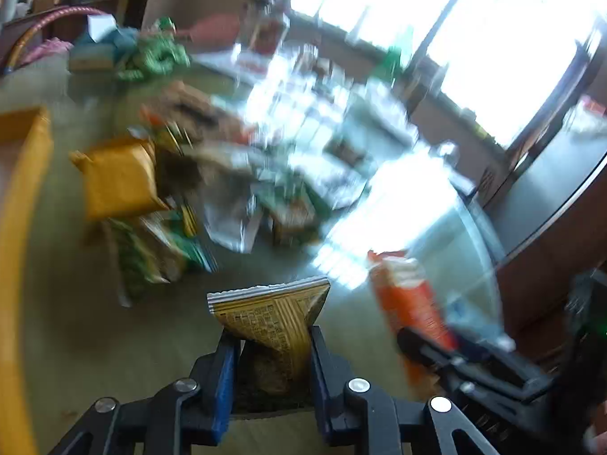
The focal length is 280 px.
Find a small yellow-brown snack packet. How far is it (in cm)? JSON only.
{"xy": [274, 315], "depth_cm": 10.4}
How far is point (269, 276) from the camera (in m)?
0.23
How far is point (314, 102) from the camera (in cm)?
46.1
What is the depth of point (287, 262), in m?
0.25
